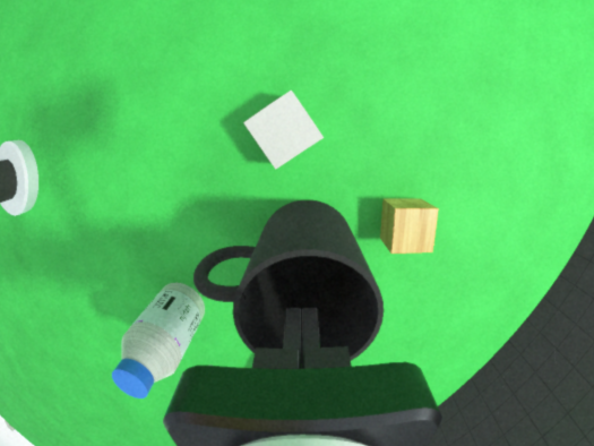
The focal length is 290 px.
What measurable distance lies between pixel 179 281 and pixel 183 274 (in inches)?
0.40

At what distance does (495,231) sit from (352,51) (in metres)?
0.216

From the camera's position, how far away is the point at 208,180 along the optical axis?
0.772 feet

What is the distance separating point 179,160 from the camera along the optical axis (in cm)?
23.1

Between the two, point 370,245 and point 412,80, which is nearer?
point 412,80

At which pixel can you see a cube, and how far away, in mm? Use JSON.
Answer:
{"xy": [407, 225], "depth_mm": 205}

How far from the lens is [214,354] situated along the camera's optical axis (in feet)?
0.952

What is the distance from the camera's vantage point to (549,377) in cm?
31.1

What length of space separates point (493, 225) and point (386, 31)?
207 mm

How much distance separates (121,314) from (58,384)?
12.28 inches

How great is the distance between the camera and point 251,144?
226mm

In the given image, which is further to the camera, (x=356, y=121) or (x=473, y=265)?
(x=473, y=265)

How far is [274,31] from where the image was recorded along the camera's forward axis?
0.198m

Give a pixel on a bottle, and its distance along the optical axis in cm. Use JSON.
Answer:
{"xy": [158, 339], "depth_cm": 18.9}

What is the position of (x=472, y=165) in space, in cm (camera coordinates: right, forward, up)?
(15.8, 22.5, 5.1)

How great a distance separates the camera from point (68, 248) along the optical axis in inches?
10.24

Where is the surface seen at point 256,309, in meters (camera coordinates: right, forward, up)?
(-0.026, 0.180, -0.056)

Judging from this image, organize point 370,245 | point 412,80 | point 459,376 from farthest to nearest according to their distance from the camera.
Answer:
point 459,376
point 370,245
point 412,80

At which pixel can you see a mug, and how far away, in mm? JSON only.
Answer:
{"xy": [300, 280], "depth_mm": 255}

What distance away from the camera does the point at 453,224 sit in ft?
0.790
